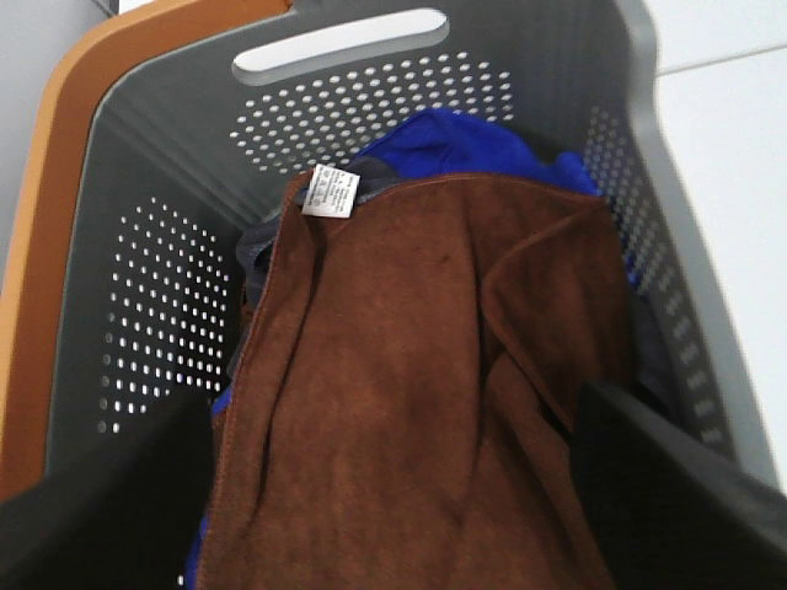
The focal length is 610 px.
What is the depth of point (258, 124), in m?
0.36
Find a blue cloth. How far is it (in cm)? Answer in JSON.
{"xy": [443, 141], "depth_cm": 37.2}
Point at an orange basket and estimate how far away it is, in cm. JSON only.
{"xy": [49, 246], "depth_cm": 26.7}
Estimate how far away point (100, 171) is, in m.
0.30
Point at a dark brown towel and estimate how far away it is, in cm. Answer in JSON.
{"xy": [418, 406], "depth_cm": 26.9}
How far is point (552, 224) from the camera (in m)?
0.30
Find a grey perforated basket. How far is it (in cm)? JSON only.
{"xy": [160, 307], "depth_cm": 33.1}
